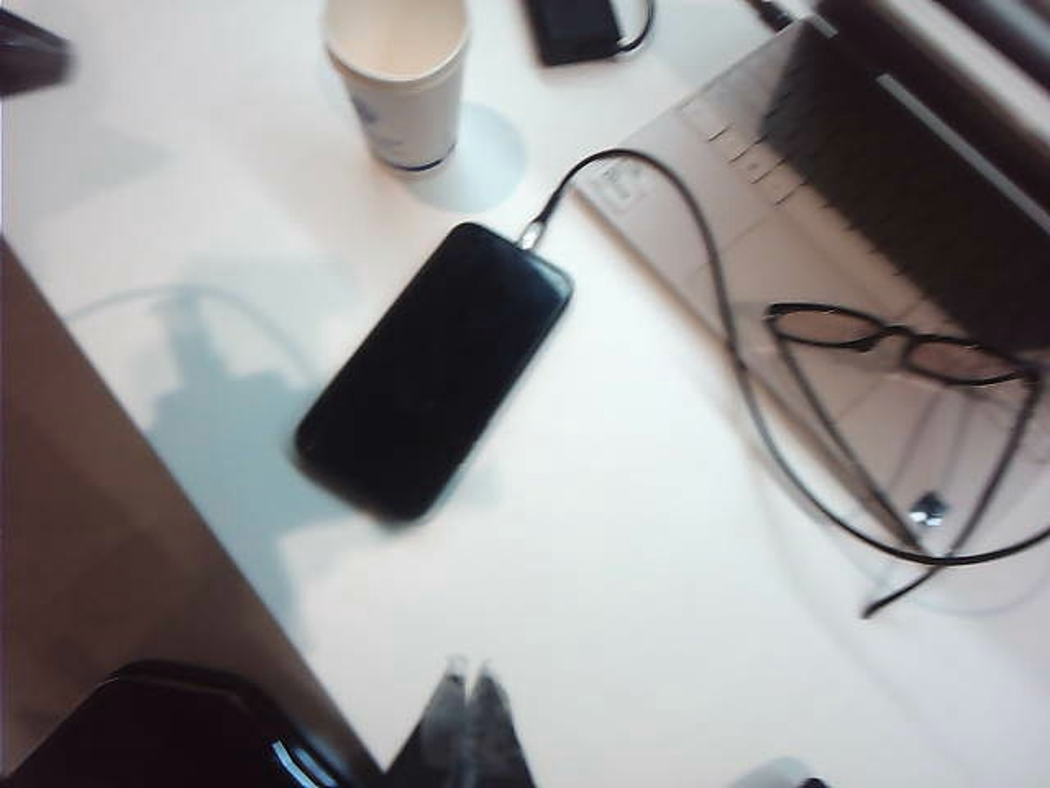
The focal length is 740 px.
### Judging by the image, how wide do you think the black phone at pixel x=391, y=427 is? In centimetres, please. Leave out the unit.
8.0

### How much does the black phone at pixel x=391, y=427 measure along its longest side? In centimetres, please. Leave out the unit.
16.6

